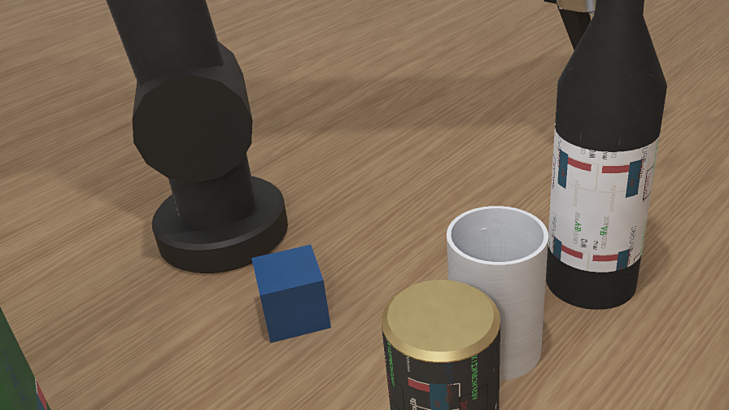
Query: hey which is further back, the cube at (291,293) or the mug at (504,279)
Result: cube
Query: If I drew a straight line from the spot at (469,241) to the mug at (504,279), how long would it be (cm)? Round it. Number only.
Result: 7
Query: Is the spot at (469,241) less than 96 cm from the camera? True or false?
Result: True
Query: Looking at this photo, is the spot at (591,292) farther from the camera than the spot at (385,232)? True or false?
Result: False
Query: Depth reading at the spot at (510,74) (cm)? Round it. Number only.
Result: 100
Query: how far is it the spot at (298,398) to the cube at (291,293)
Measure in cm. Round it. Number only.
Result: 8
Query: I want the depth gap: how far behind the spot at (491,379) is the spot at (325,286) (cm)? Round it. Number only.
Result: 21
Query: How far apart, point to point, are the spot at (325,286) and the spot at (591,292) (cm)? Round it. Number only.
Result: 23
